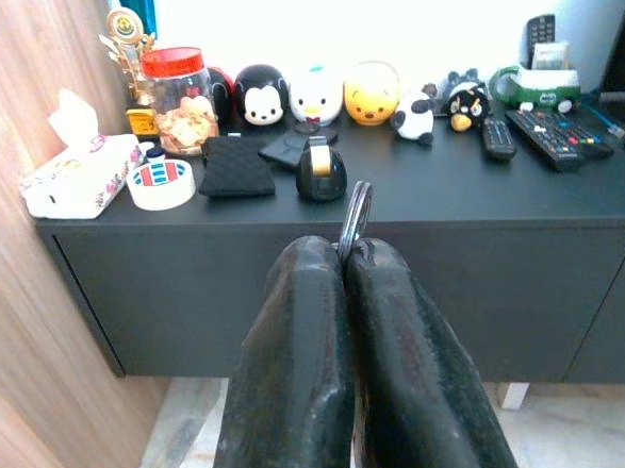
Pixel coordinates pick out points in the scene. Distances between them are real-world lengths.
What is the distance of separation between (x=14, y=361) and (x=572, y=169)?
813 mm

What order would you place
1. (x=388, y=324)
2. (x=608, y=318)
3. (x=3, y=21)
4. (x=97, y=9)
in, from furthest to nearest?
(x=97, y=9) → (x=608, y=318) → (x=3, y=21) → (x=388, y=324)

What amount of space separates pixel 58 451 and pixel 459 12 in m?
0.99

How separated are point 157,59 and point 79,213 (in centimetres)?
26.7

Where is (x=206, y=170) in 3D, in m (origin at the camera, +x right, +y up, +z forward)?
(-0.156, 0.093, 0.628)

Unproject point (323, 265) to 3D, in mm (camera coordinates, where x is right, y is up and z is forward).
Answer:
(2, -5, 73)

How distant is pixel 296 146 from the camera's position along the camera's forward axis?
2.290ft

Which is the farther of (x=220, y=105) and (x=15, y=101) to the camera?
(x=220, y=105)

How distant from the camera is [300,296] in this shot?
0.07 meters

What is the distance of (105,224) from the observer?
577mm

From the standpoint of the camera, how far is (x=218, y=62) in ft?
2.82

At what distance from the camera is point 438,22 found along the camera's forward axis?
0.80 m

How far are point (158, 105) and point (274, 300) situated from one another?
0.72 m

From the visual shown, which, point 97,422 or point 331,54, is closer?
point 97,422

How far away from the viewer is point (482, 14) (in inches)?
31.16

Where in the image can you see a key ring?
(356,217)

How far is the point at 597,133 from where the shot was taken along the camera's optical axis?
2.357 ft

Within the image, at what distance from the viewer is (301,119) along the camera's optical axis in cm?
79.4
